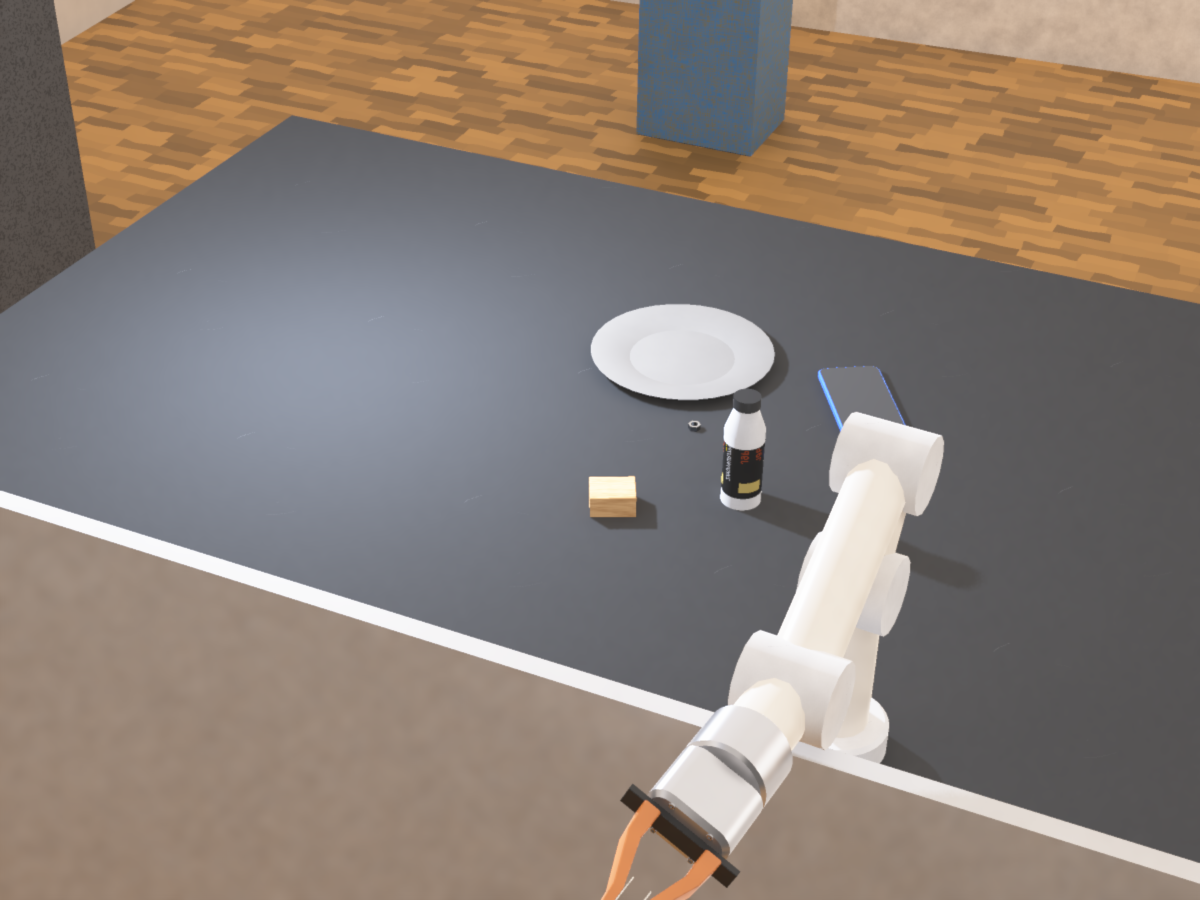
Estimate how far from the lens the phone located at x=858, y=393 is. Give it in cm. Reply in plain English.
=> From where the picture was taken, the phone located at x=858, y=393 is about 215 centimeters away.
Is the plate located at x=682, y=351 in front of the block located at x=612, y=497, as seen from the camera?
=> no
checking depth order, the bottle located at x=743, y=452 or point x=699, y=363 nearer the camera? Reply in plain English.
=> From the camera's viewpoint, the closer of the bottle located at x=743, y=452 and point x=699, y=363 is the bottle located at x=743, y=452.
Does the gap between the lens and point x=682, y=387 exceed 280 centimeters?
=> no
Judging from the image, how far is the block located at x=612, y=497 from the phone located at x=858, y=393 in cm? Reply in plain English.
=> The estimated distance from the phone located at x=858, y=393 to the block located at x=612, y=497 is 39 centimeters.
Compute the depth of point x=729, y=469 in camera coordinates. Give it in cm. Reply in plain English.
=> Seen from the camera, point x=729, y=469 lies at a depth of 194 centimeters.
